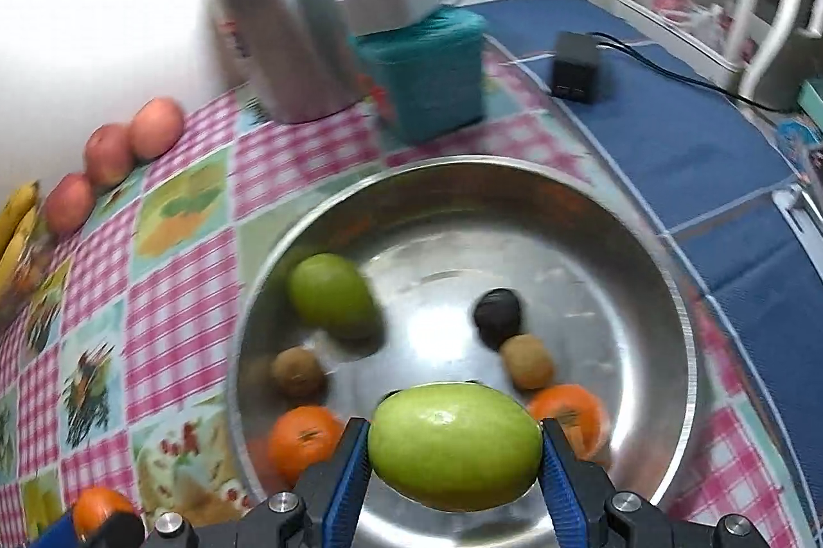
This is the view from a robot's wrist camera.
- closer one (the green fruit at (450, 446), the teal box at (424, 69)): The green fruit.
- the metal bowl at (442, 231) distance from lens: 0.231 m.
- the green fruit at (450, 446) width: 0.048 m.
